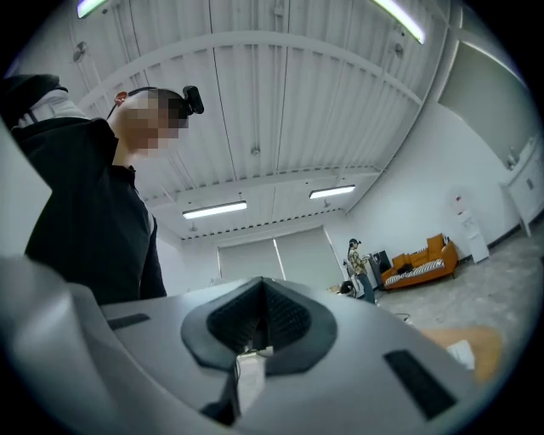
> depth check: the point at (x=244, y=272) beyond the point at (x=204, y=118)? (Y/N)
Y.
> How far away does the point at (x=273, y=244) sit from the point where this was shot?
3.96 m.
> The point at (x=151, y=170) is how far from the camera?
1.57 m.
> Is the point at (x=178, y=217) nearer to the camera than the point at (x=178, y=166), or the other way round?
The point at (x=178, y=166).
